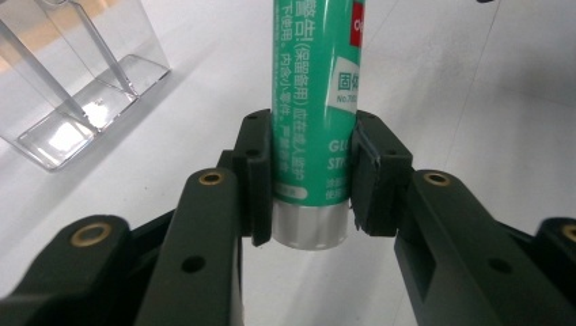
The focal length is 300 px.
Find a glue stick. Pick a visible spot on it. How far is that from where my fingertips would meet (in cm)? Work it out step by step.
Where the fingertips would meet: pixel (301, 150), depth: about 10.8 cm
Glue stick: pixel (317, 23), depth: about 8.2 cm
Forward = object depth - fingertip depth = 8.2 - 10.8 = -2.6 cm
Right of the fingertips: about 0.3 cm
Down from the fingertips: about -3.4 cm
Straight-line distance = sqrt(forward^2 + right^2 + down^2) = sqrt((-2.6)^2 + 0.3^2 + (-3.4)^2) = 4.3 cm
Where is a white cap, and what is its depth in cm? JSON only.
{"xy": [309, 227], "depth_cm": 9.9}
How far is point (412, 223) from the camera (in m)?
0.078
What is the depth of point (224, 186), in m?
0.076
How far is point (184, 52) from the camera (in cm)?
27.9
